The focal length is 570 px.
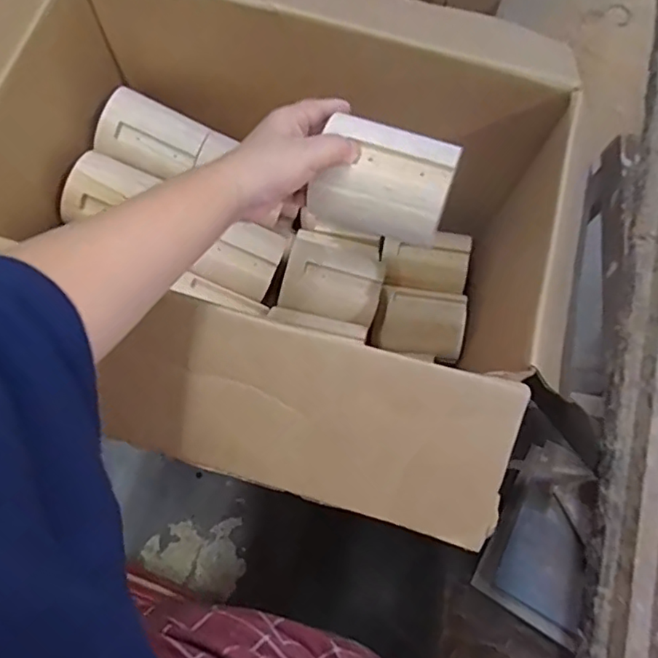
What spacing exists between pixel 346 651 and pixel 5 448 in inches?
12.66

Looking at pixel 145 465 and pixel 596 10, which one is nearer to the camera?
pixel 145 465

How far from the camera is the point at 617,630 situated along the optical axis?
357mm

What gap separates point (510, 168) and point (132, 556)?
32.96 inches

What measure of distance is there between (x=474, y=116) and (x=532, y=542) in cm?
70.0

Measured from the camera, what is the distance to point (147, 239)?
1.087 feet

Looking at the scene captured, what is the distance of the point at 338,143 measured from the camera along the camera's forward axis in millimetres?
396

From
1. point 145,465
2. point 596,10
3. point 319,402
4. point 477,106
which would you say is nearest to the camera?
point 319,402

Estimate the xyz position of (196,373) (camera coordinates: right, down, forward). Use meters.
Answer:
(-0.096, 0.032, 0.413)

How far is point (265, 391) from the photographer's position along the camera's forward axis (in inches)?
16.14

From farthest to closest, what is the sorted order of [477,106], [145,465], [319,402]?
[145,465] > [477,106] > [319,402]

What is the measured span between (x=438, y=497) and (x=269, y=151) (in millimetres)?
270

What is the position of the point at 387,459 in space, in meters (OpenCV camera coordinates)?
(0.043, 0.095, 0.416)

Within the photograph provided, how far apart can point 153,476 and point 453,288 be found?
63.4cm

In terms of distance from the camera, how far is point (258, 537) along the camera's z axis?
96.4 cm

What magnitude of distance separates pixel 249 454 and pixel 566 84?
0.397 m

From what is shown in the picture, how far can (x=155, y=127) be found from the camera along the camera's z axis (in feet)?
1.924

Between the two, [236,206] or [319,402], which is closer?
[236,206]

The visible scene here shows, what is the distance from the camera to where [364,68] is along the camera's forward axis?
0.541 metres

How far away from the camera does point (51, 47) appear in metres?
0.522

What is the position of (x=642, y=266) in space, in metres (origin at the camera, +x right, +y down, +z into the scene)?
(0.250, -0.050, 0.456)

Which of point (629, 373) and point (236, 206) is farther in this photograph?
point (629, 373)

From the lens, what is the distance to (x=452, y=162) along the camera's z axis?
0.409 meters
